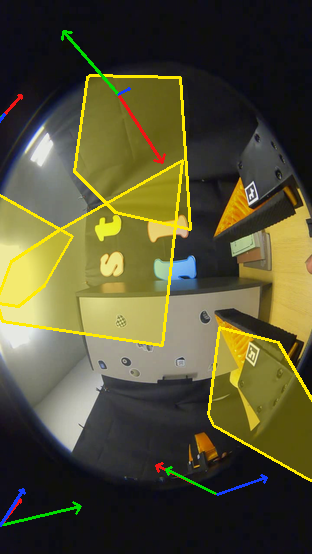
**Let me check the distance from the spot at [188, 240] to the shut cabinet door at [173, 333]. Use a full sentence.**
The real-world distance between the spot at [188, 240] and the shut cabinet door at [173, 333] is approximately 67.1 centimeters.

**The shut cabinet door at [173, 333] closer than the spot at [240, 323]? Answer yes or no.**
No.

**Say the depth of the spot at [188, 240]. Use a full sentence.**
From the viewpoint of this photo, the spot at [188, 240] is 91.2 centimeters away.

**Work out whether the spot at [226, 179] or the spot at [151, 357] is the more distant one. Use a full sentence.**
In terms of distance to the camera, between the spot at [226, 179] and the spot at [151, 357] the larger belongs to the spot at [226, 179].

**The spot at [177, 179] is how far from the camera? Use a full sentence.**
The spot at [177, 179] lies at roughly 72.4 centimeters from the camera.

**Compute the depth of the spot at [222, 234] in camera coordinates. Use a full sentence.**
The spot at [222, 234] has a depth from the camera of 12.4 centimeters.

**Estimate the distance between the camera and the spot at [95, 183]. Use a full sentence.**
Measured from the camera, the spot at [95, 183] is 73.9 centimeters away.

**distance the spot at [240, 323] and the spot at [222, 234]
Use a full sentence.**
From the spot at [240, 323] to the spot at [222, 234] it is 8.9 centimeters.

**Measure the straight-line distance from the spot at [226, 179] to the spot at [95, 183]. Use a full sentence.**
The vector from the spot at [226, 179] to the spot at [95, 183] has a length of 104.1 centimeters.

